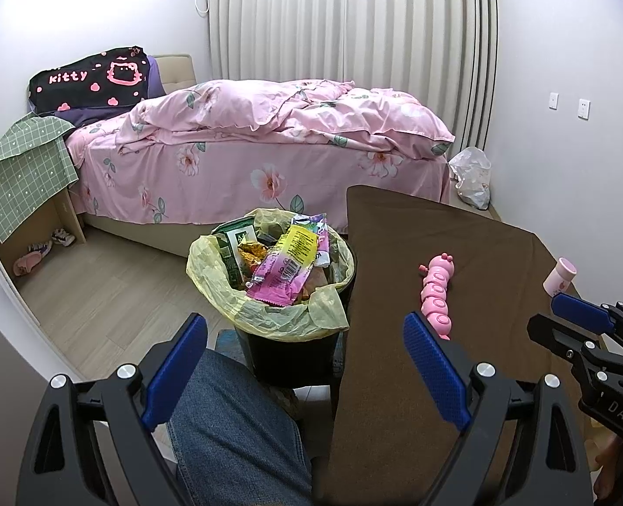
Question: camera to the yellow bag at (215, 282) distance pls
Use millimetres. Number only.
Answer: 318

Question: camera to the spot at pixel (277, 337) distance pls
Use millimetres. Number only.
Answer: 284

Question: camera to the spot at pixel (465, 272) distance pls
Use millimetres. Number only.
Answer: 377

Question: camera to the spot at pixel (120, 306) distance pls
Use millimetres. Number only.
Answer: 890

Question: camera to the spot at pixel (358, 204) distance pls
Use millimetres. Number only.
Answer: 518

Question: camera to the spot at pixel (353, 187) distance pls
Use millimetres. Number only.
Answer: 586

